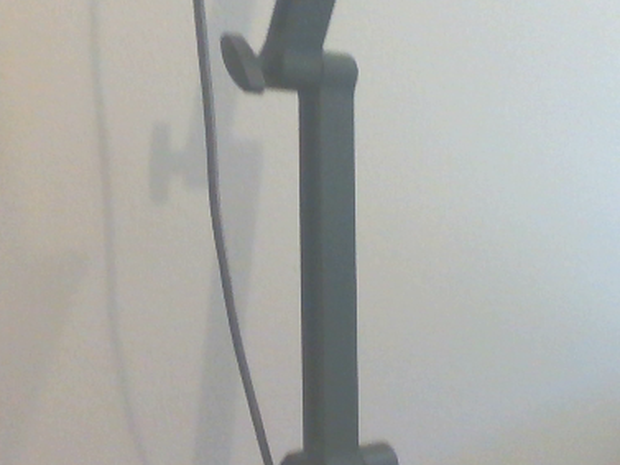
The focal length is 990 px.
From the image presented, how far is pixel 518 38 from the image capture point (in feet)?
2.327

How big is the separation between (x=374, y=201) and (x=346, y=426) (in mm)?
202

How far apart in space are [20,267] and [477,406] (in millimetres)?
402

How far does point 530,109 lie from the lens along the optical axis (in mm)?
736

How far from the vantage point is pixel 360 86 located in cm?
64.5

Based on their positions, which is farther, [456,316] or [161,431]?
[456,316]

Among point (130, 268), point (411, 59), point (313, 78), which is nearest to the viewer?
point (313, 78)

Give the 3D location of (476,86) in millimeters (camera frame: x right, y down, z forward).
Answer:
(117, -103, 699)

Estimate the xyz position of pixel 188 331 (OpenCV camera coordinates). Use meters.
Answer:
(-0.076, 0.062, 0.624)

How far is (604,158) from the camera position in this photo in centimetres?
79.9

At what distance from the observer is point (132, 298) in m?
0.596

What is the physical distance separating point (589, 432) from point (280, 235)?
1.342ft

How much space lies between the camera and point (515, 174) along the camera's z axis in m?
0.748

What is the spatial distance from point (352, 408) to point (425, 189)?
0.224 m

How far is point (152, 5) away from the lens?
1.826 feet

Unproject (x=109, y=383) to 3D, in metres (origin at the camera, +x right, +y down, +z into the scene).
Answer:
(-0.121, 0.091, 0.603)

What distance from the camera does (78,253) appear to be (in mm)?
570

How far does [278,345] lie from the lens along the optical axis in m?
0.670

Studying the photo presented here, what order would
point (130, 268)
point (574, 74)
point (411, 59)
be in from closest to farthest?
point (130, 268) < point (411, 59) < point (574, 74)

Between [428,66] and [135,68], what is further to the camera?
[428,66]

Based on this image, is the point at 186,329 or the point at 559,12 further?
the point at 559,12

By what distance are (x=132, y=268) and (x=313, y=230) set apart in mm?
136

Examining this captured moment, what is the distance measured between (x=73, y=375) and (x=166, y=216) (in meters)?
0.108
